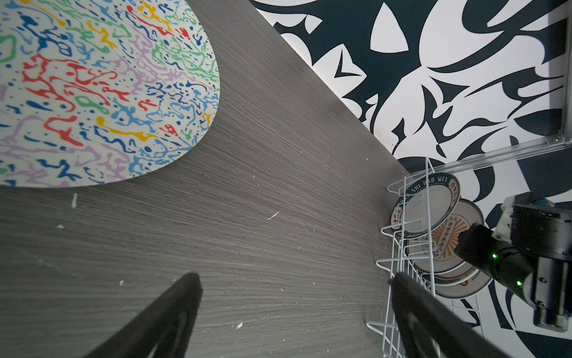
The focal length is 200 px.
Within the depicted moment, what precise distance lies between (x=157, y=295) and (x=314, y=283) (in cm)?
19.9

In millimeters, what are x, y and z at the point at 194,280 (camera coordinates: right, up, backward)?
(-46, -47, -92)

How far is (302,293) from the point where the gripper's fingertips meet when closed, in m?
0.21

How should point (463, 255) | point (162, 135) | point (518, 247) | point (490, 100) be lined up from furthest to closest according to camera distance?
point (490, 100) > point (463, 255) > point (518, 247) > point (162, 135)

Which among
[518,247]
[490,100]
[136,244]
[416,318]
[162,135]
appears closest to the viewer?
[416,318]

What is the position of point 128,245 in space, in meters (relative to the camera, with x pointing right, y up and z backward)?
(-0.135, -0.057, -0.163)

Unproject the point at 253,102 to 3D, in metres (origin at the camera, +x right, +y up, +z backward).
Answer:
(-0.060, 0.097, -0.301)

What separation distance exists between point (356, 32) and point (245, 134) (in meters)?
0.33

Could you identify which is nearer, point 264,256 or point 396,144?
point 264,256

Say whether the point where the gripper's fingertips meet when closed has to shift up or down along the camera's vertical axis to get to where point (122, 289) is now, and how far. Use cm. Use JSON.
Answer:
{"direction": "down", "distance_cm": 3.4}

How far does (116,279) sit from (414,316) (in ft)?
0.65

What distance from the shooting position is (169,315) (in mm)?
75

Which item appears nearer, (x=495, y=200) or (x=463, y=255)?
(x=463, y=255)

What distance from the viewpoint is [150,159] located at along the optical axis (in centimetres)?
18.1

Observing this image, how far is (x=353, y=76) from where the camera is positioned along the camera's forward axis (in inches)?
19.95

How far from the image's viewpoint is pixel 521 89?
19.44 inches

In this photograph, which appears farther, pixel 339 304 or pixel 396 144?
pixel 396 144

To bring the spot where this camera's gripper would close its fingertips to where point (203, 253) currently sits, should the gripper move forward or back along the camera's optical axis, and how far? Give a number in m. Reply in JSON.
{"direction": "forward", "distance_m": 0.105}

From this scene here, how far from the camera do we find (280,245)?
0.27m

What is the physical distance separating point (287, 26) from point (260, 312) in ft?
1.56

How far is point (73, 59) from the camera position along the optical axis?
165 millimetres

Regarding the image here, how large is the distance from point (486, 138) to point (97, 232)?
93.3 centimetres

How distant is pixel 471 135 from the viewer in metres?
0.65

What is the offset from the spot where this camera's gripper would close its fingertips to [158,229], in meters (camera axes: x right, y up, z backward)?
(-0.121, 0.002, -0.085)

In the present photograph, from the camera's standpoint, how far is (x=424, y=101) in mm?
553

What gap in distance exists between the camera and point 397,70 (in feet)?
1.59
